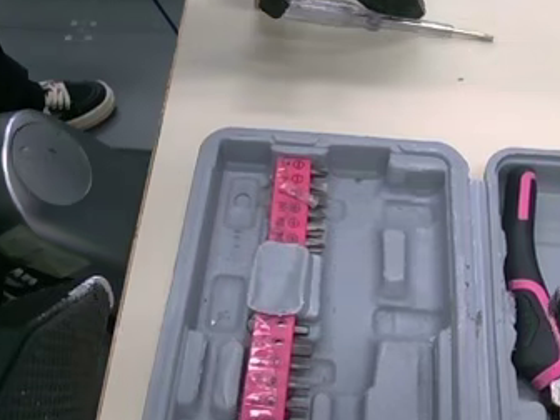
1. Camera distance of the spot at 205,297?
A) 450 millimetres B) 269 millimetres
B
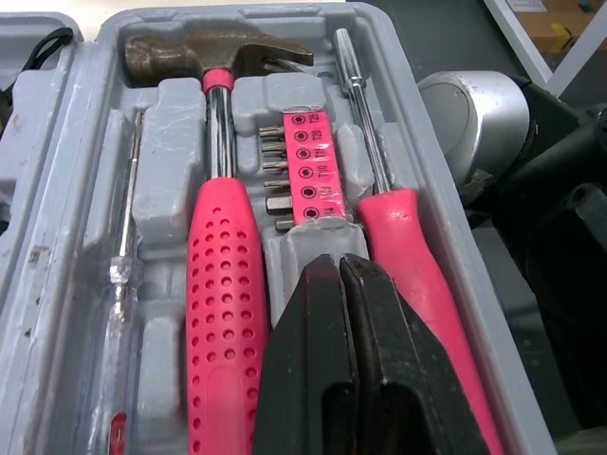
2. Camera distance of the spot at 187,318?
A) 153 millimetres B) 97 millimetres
B
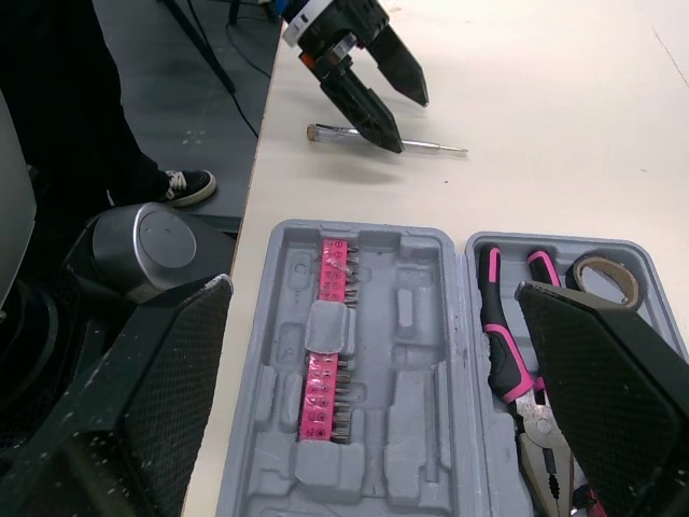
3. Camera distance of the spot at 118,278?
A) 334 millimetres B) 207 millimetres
A
